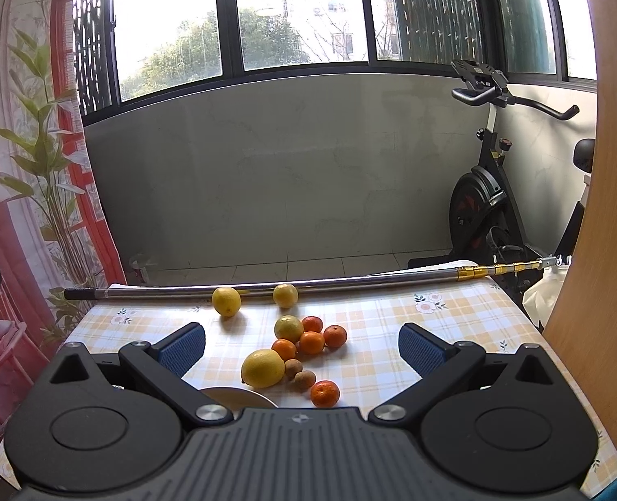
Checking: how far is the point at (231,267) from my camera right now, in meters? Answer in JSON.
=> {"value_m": 1.71}
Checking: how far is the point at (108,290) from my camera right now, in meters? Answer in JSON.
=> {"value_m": 0.62}
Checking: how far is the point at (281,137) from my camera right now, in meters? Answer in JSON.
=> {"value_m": 1.40}
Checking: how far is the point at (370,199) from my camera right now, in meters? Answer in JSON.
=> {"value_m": 1.54}
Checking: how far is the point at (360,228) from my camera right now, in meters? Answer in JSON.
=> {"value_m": 1.62}
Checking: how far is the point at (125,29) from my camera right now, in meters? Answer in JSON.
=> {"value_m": 1.20}
